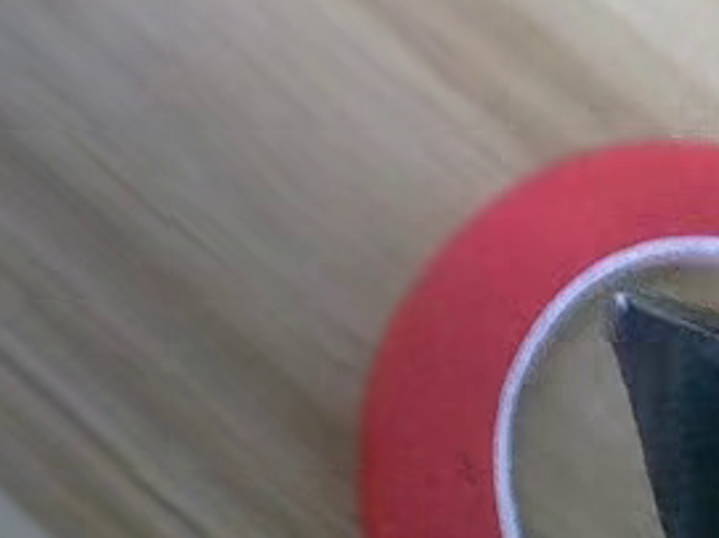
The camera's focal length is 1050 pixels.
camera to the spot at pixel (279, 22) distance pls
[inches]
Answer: 7.2
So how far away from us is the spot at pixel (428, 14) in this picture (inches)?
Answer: 7.5
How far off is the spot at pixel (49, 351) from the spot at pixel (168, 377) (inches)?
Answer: 0.7
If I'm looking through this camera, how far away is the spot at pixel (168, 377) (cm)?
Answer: 16.1
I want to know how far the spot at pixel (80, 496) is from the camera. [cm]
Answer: 15.3
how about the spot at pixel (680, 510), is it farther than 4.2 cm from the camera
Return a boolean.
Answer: true
